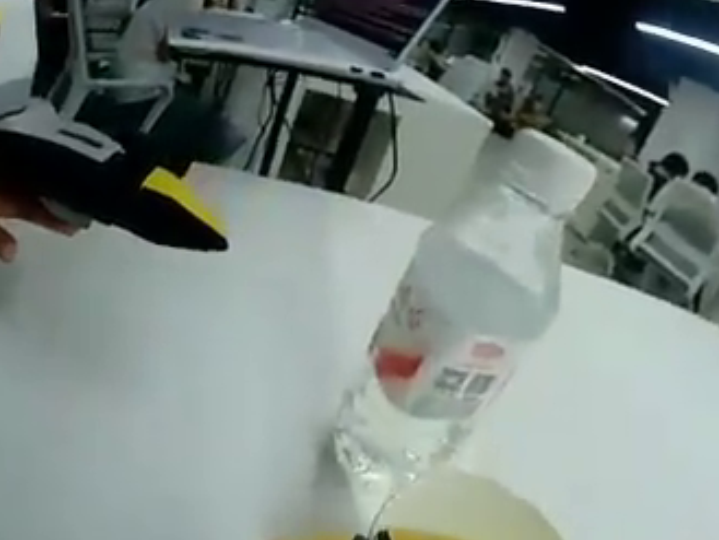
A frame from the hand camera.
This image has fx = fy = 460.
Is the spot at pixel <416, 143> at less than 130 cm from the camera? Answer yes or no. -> no
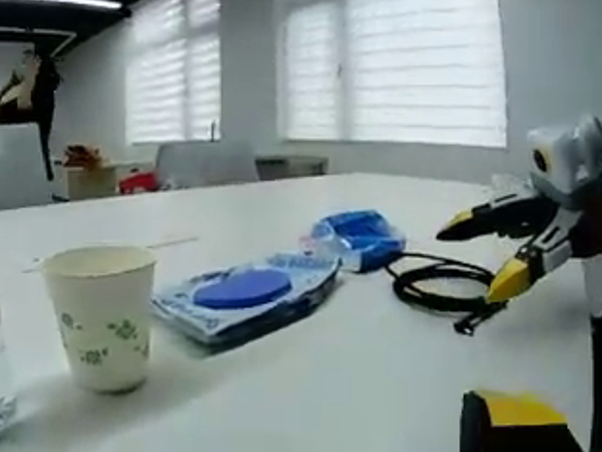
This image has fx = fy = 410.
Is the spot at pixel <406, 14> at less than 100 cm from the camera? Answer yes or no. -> no
